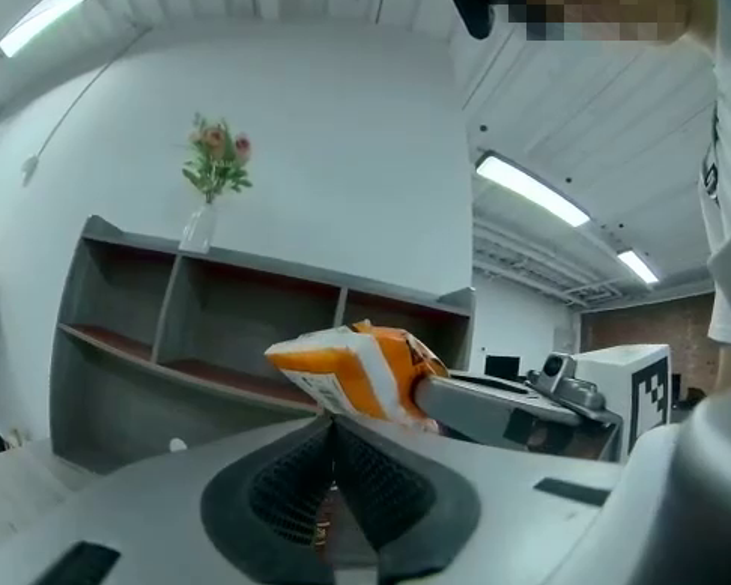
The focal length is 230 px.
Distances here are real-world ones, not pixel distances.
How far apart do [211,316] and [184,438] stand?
0.31 meters

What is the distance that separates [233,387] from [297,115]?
78.6cm

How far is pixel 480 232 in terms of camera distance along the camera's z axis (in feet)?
9.14

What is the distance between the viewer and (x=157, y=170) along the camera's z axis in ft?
1.55

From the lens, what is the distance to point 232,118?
1.821 ft

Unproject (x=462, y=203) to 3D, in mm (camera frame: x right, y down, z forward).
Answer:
(300, -271, 658)

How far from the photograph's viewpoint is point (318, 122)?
1.996 feet

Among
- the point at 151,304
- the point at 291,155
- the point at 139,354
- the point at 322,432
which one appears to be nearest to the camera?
the point at 322,432

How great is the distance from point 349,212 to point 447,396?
528 mm

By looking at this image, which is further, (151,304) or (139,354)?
(151,304)

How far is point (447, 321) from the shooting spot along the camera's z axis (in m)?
0.50

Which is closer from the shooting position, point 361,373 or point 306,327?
point 361,373

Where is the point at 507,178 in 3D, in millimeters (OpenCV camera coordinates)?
(1068, -842, 1481)

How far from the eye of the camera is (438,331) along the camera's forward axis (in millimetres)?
534

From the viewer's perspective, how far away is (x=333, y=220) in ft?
1.82

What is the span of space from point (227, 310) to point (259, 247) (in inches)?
6.60

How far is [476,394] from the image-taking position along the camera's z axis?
11.1cm

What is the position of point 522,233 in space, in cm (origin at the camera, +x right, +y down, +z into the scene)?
(216.1, -80.2, 281.1)

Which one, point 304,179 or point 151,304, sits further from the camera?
point 304,179

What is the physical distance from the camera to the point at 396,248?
577 millimetres

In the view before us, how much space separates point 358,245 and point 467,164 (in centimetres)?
51.0

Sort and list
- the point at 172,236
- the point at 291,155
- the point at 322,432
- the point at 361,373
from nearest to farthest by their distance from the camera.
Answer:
the point at 322,432, the point at 361,373, the point at 172,236, the point at 291,155

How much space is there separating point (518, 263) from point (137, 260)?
4.48 m
